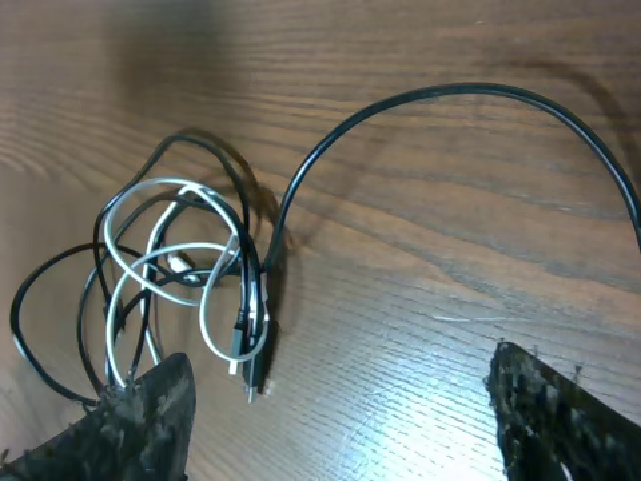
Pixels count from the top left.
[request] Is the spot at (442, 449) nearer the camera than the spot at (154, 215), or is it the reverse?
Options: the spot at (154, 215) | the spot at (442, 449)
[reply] the spot at (442, 449)
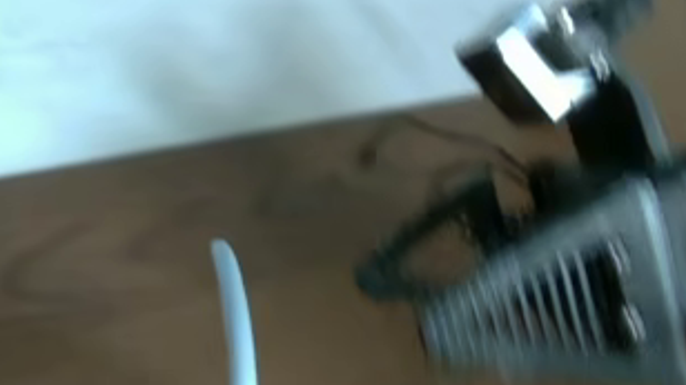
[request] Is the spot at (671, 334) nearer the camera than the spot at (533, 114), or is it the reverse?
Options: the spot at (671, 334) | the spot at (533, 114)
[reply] the spot at (671, 334)
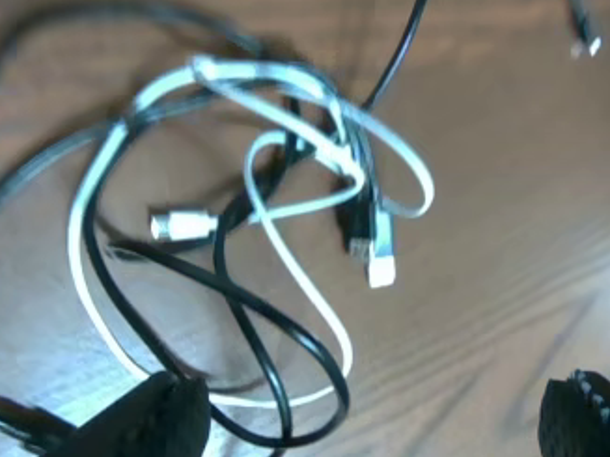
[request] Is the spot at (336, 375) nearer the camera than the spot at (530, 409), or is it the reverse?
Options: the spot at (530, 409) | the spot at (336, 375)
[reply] the spot at (336, 375)
